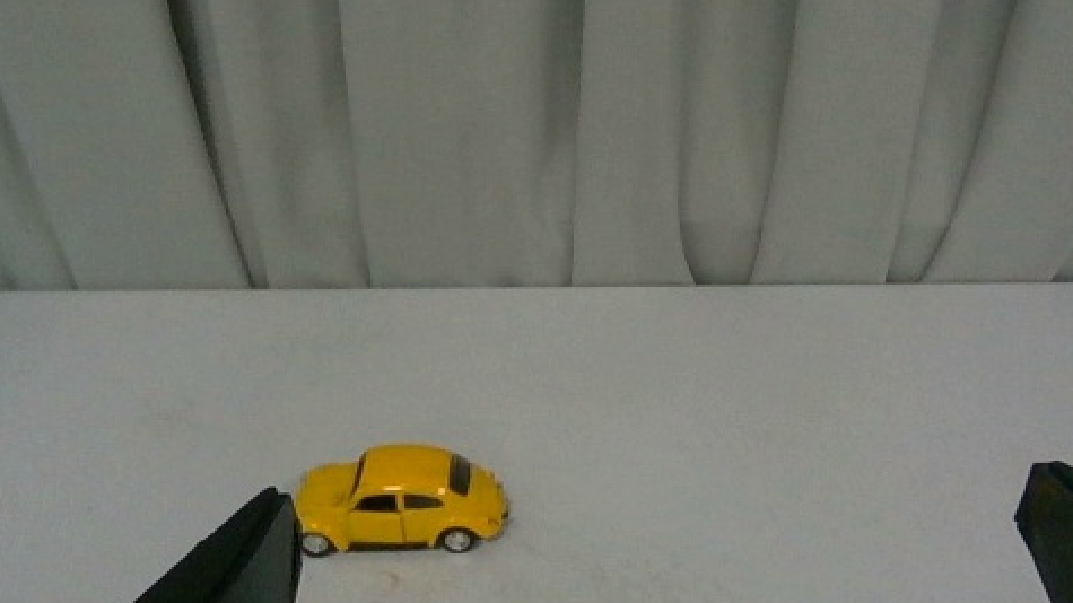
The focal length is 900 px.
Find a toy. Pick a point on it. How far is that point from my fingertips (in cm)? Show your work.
Where the fingertips would meet: pixel (620, 495), depth: about 10.0 cm
Toy: pixel (409, 495), depth: about 41.4 cm
Ahead = object depth - fingertip depth = 41.4 - 10.0 = 31.4 cm
Right of the fingertips: about -7.2 cm
Down from the fingertips: about 7.1 cm
Straight-line distance = sqrt(ahead^2 + right^2 + down^2) = sqrt(31.4^2 + (-7.2)^2 + 7.1^2) = 33.0 cm
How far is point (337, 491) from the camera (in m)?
0.42
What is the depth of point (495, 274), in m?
0.65
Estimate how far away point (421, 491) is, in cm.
41.5
